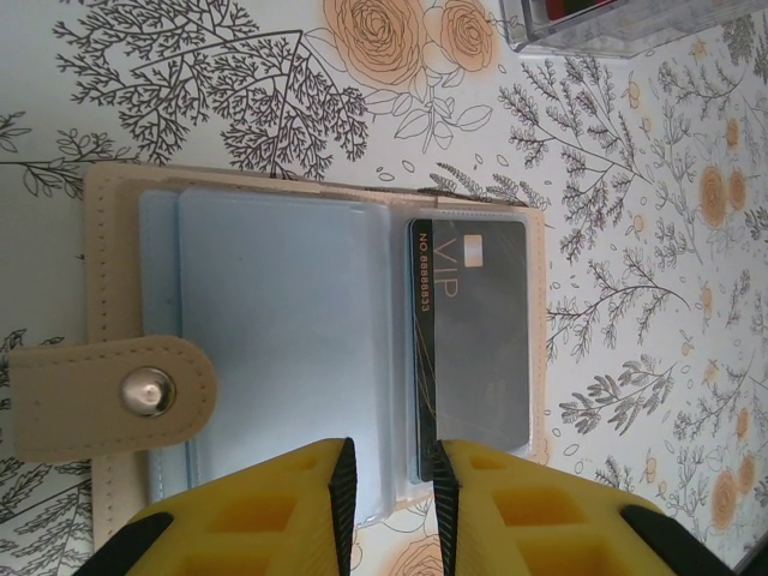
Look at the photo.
The strap: how wide? Answer: Approx. 2.1 cm
What distance is the card holder near (115, 186) from the camera at? Answer: Approx. 10.8 cm
Next, the distance between the dark grey VIP card near (468, 263) and the card holder near (115, 186). Answer: Approx. 10.6 cm
